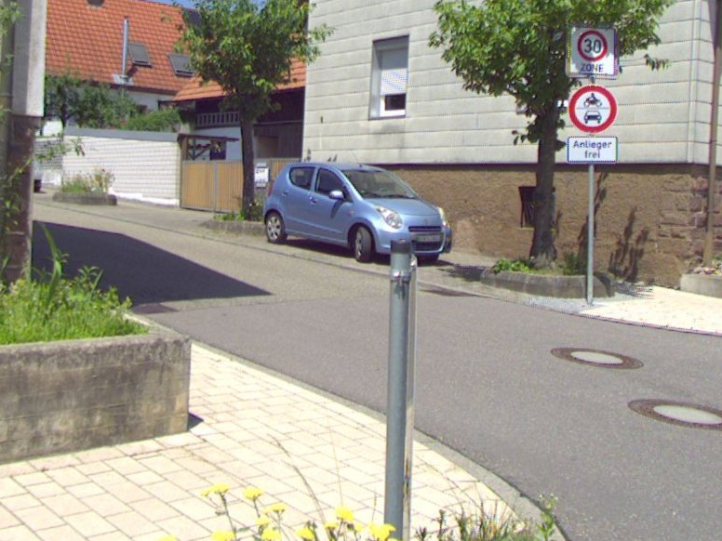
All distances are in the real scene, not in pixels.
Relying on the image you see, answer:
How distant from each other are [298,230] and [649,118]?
5.72 meters

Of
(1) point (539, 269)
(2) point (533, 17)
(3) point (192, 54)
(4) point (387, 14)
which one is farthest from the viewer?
(4) point (387, 14)

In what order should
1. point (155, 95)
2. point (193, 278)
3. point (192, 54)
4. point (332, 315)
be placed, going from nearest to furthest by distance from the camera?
1. point (332, 315)
2. point (193, 278)
3. point (192, 54)
4. point (155, 95)

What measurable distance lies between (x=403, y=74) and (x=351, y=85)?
4.22 ft

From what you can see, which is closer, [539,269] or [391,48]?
[539,269]

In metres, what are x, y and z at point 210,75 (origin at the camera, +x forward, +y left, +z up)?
(17.73, 2.96, 3.69)

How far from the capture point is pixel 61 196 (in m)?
22.9

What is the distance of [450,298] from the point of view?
11.0 metres

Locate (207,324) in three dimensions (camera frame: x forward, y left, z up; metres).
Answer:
(8.21, 1.38, -0.47)

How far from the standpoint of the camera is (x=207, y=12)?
1660cm

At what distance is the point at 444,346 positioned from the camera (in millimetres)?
8258

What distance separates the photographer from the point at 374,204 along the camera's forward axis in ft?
46.7

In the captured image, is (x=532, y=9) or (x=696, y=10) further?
(x=696, y=10)

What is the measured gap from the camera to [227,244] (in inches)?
604

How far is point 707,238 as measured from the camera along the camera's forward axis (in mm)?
14206

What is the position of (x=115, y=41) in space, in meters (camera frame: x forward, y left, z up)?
(42.61, 11.75, 10.54)

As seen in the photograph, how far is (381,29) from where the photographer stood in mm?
18366

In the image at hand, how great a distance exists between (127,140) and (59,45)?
16874mm

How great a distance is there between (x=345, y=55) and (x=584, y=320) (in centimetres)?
1033

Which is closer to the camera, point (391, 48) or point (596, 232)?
point (596, 232)

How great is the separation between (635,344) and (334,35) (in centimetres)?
1198

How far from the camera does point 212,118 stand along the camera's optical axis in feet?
104

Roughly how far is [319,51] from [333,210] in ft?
16.0
